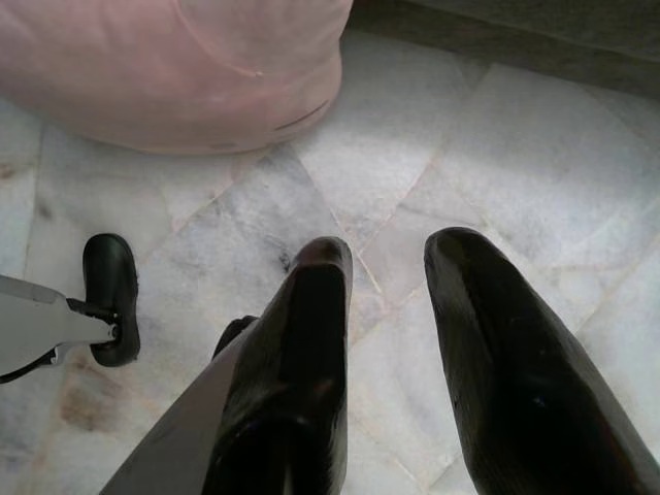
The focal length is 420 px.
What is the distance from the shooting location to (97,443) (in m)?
0.636

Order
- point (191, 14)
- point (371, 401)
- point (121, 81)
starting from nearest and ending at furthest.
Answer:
1. point (191, 14)
2. point (121, 81)
3. point (371, 401)

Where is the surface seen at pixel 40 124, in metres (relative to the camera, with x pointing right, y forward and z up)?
(-0.422, 0.598, 0.162)

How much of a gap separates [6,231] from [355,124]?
543 mm

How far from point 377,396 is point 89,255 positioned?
19.60 inches

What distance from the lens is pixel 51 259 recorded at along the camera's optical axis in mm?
617

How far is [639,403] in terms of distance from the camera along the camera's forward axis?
73.9 centimetres

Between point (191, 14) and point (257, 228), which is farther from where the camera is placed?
point (257, 228)

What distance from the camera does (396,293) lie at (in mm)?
668

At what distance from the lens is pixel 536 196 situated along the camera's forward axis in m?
0.684

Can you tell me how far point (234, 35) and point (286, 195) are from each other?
0.323 metres

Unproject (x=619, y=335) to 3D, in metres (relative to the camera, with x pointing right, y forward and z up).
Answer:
(0.502, 0.722, -0.174)

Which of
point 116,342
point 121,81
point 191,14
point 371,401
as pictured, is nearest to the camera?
point 191,14

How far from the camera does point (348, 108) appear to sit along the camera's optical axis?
2.090 feet

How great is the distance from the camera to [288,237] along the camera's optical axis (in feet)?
2.104

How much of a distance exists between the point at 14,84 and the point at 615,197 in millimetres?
831

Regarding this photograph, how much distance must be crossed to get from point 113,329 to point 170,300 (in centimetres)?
8.6

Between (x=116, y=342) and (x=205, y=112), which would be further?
(x=116, y=342)

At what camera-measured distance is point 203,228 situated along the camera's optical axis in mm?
628

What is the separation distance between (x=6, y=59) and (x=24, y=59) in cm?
1.5

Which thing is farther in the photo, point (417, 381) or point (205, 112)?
point (417, 381)

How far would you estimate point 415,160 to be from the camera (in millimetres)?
656

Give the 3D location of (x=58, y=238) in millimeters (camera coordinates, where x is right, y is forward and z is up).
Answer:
(-409, 616, -3)
